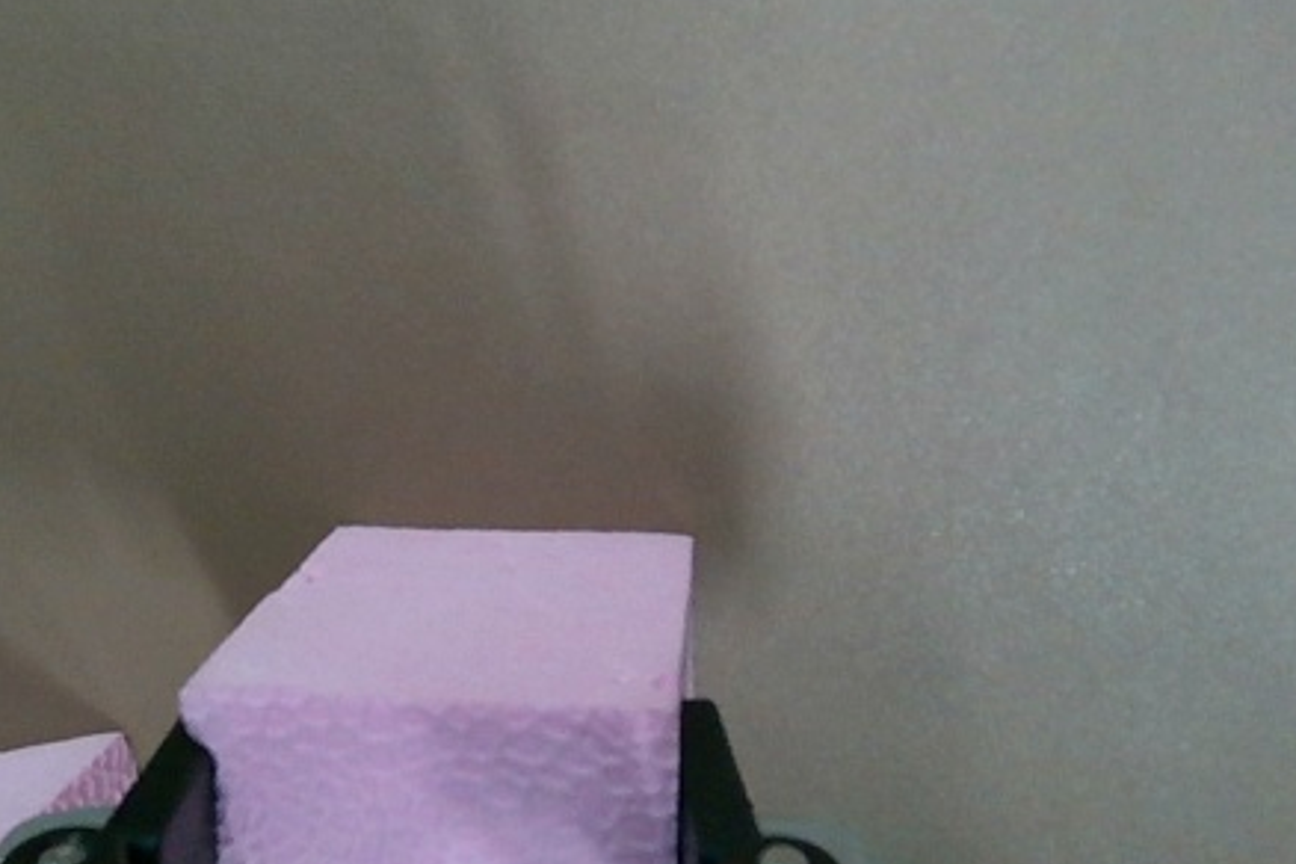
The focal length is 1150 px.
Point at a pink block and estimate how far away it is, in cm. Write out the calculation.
Position in the image: (442, 714)
Endpoints: (223, 791), (676, 791)
Apparent size = 676 - 223 = 453 px
True size ≈ 5.2 cm
Distance from the camera = focal length * true size / apparent size = 1150 * 5.2 / 453 = 13.2 cm
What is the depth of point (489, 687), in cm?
13.2
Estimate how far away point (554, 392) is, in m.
0.183
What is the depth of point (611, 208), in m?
0.177
